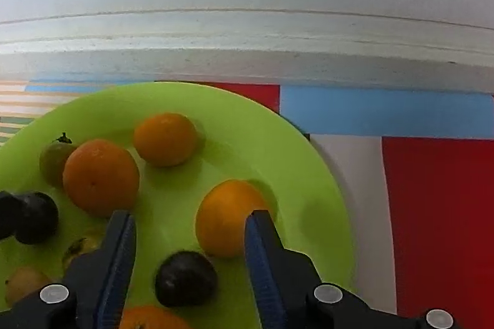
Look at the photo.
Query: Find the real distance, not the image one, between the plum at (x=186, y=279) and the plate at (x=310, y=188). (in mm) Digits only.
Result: 77
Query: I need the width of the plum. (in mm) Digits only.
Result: 27
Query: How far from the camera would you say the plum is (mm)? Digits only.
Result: 155
